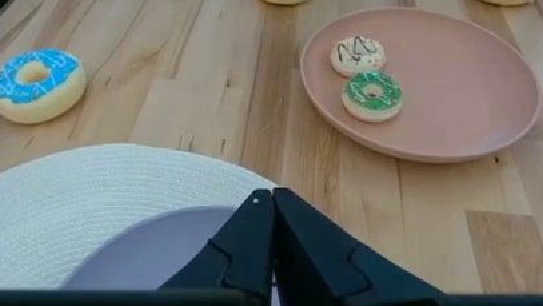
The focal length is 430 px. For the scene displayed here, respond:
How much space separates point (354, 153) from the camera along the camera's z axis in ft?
1.155

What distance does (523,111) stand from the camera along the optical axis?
14.15 inches

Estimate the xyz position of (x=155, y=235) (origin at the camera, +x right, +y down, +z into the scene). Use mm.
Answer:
(-76, 54, 279)

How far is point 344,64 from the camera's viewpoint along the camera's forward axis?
39.3cm

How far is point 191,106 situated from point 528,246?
27.6 centimetres

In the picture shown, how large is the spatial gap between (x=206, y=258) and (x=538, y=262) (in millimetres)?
295

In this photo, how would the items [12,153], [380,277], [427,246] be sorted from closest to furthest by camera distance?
[380,277], [427,246], [12,153]

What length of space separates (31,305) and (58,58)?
0.402 meters

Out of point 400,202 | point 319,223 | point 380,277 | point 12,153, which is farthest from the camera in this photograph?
point 12,153

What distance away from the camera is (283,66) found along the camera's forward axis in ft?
1.386

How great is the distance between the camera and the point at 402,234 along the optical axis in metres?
0.306

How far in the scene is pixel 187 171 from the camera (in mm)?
333

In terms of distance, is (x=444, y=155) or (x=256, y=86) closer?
(x=444, y=155)

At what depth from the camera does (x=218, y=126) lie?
1.209ft

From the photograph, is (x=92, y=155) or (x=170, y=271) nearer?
(x=170, y=271)

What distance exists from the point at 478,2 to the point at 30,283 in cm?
52.0

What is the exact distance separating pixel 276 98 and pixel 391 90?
98 millimetres

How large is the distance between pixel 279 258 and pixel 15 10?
54.1cm

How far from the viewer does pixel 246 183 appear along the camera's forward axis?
327 millimetres

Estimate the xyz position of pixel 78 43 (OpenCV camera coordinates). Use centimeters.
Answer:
(-20.9, -11.8, 44.6)

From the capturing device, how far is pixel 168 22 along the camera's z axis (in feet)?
1.546

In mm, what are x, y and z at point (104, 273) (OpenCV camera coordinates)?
(-103, 74, 261)

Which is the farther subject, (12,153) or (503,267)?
(12,153)
